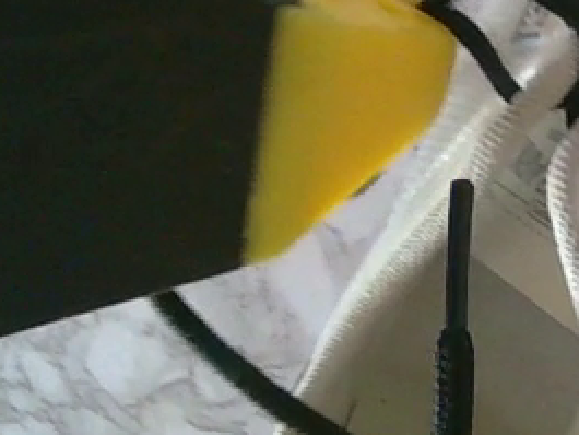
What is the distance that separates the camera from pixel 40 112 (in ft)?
0.306

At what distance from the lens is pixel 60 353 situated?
11.72 inches

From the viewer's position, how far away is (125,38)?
0.293 feet

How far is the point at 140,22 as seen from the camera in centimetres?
8.9

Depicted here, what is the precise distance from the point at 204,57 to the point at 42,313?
3.9cm

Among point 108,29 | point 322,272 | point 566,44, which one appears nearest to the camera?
point 108,29

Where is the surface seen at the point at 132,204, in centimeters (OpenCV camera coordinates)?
(-1.7, -0.1, 10.2)

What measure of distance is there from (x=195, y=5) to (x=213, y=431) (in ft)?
0.628

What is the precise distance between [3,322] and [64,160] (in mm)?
24

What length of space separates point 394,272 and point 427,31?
1.89 inches

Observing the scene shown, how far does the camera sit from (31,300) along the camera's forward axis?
0.108 metres

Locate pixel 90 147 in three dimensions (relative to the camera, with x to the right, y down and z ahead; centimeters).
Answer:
(-2.1, -0.7, 9.7)

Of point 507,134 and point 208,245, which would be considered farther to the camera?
point 507,134

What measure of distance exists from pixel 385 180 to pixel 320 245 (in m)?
0.027

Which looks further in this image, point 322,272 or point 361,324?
point 322,272

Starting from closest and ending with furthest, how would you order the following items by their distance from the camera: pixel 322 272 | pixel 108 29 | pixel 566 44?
pixel 108 29, pixel 566 44, pixel 322 272

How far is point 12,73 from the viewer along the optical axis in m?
0.090

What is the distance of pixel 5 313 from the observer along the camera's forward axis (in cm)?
10.8

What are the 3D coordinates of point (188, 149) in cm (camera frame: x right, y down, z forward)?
(-1.1, -0.7, 9.9)

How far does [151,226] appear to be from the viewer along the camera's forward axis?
0.342 feet

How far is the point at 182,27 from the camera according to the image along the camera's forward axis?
9.0cm

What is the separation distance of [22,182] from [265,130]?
26 mm
